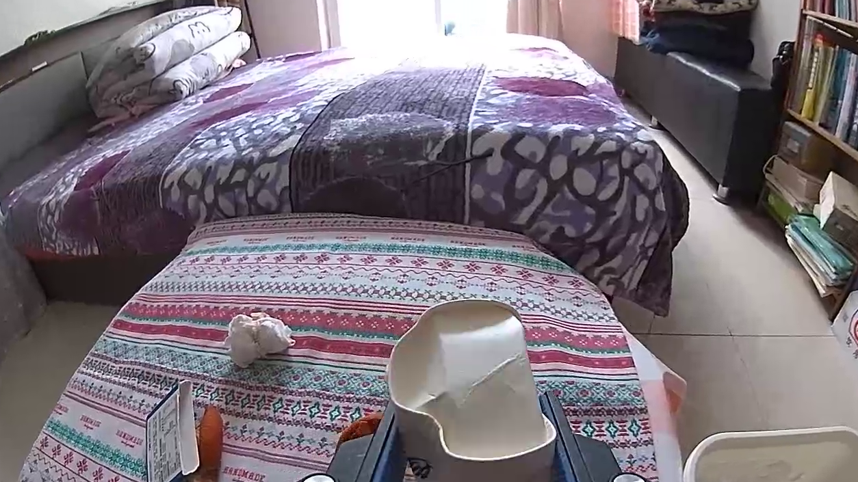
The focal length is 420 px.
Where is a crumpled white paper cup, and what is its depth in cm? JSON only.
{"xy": [476, 439], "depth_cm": 9.5}
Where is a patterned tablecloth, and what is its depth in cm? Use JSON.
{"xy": [319, 302], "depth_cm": 39.5}
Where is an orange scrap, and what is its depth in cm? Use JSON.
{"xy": [211, 446], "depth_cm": 26.3}
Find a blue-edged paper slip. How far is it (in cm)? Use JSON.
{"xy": [170, 452], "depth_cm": 24.1}
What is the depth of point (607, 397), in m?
0.313
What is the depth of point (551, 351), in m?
0.351
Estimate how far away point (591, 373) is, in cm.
33.5
